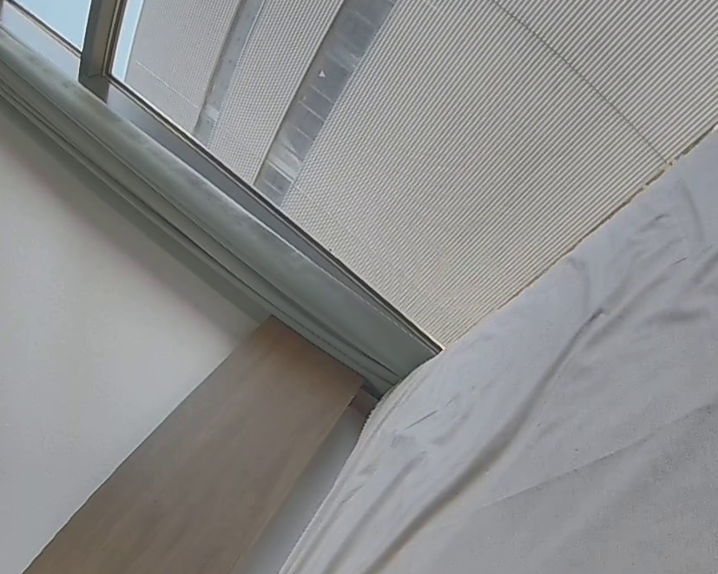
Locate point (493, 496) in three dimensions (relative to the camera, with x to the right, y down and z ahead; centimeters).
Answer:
(16.2, 24.8, 48.7)

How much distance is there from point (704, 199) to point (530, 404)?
1.304 ft

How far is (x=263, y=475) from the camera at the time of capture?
44.59 inches

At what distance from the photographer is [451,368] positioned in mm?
1066

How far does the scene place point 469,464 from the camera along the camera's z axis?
0.600 m

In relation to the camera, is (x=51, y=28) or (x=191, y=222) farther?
(x=51, y=28)

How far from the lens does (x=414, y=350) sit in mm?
1347

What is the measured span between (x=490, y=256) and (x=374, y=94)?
1.781 feet

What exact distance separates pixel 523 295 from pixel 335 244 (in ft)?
2.217

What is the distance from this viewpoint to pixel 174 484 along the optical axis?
102.4cm

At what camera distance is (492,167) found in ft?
3.692

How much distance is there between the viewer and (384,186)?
1.296 m

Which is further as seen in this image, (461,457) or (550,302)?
(550,302)

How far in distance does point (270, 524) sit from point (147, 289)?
33.85 inches

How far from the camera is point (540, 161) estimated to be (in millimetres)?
1061

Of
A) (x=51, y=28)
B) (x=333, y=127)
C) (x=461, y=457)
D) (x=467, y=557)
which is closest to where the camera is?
(x=467, y=557)

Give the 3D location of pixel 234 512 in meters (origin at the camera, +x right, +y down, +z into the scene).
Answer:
(-0.326, 0.565, 1.035)

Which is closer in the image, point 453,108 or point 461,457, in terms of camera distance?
point 461,457

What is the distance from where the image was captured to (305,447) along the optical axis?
123.9 cm

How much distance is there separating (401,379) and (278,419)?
403 millimetres

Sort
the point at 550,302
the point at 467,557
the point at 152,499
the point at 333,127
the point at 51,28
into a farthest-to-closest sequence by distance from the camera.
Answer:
the point at 51,28
the point at 333,127
the point at 152,499
the point at 550,302
the point at 467,557

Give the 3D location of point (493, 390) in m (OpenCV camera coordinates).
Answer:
(0.231, 0.174, 0.735)

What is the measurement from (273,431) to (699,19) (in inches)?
57.82
